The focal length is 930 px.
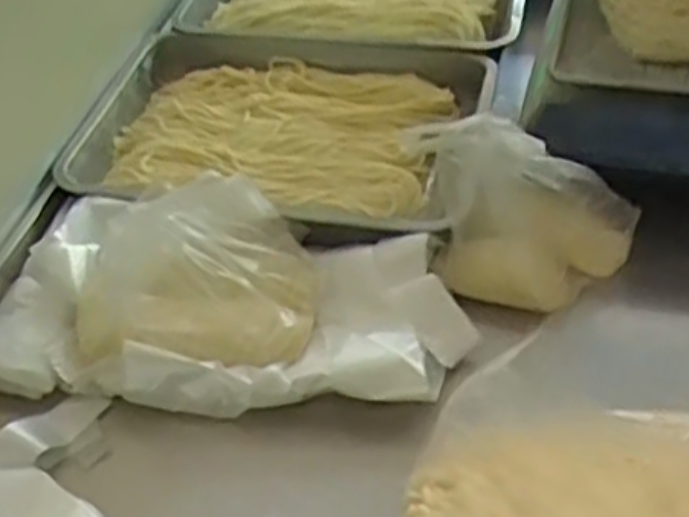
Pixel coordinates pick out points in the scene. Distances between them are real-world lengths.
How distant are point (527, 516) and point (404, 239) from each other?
294 millimetres

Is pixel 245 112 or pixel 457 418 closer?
pixel 457 418

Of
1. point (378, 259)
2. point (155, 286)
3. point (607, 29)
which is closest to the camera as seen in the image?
point (155, 286)

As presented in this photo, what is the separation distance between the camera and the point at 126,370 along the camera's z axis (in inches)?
27.93

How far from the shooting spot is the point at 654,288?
96.1 cm

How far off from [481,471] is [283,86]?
21.03 inches

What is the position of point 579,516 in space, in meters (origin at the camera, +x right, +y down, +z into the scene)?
(0.129, 0.141, 0.519)

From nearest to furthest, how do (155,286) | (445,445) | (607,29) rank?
(445,445) → (155,286) → (607,29)

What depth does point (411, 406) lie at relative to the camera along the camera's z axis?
0.71m

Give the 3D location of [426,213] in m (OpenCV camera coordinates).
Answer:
(0.071, -0.039, 0.808)

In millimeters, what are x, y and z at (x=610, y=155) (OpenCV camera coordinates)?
(238, -93, 850)

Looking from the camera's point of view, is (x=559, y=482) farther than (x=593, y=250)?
No

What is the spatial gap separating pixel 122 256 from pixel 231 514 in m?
0.22

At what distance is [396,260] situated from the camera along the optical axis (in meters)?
0.77

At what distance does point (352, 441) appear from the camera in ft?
2.39

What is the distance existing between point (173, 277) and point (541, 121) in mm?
372

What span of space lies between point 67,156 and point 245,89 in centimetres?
20.8

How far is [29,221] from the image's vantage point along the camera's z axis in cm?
82.6

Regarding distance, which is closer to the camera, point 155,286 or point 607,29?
point 155,286

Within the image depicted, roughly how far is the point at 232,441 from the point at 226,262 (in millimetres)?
142

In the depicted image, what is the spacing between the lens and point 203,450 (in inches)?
28.86

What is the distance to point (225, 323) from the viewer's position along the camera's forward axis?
2.325 ft

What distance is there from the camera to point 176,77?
102.7cm
